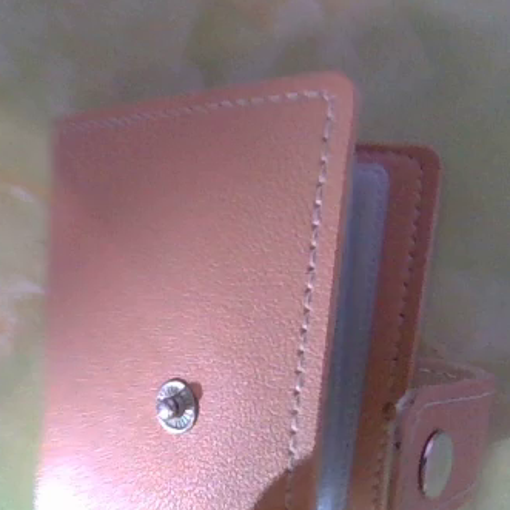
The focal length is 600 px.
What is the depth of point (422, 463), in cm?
9.0
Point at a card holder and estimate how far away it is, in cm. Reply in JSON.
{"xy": [239, 255], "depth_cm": 9.5}
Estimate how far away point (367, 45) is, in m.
0.118
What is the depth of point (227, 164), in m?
0.097
